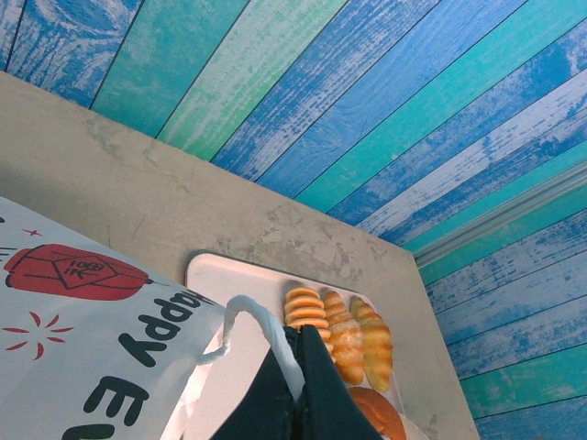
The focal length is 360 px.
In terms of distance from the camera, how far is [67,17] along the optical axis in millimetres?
401

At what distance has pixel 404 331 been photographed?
2.375 feet

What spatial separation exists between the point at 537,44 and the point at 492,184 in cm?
32.8

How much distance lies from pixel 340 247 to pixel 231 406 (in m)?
0.398

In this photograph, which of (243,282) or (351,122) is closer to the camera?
(243,282)

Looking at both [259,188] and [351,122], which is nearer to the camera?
[351,122]

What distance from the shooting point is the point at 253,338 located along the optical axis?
1.498ft

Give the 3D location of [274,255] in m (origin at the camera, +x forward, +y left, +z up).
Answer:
(0.574, 0.033, -0.056)

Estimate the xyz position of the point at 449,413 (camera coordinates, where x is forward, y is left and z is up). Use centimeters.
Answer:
(67.9, -29.6, -37.1)

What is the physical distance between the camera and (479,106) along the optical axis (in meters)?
0.603

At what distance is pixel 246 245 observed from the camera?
0.543 metres

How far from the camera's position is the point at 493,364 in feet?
2.560

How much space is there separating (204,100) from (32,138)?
0.711 ft

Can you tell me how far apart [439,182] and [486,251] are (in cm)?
25.6

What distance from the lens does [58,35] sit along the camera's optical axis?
414mm

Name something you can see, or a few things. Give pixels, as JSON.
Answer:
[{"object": "bag", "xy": [83, 348]}]

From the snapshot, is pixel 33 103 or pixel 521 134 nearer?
pixel 33 103

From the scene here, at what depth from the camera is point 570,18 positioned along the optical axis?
499mm
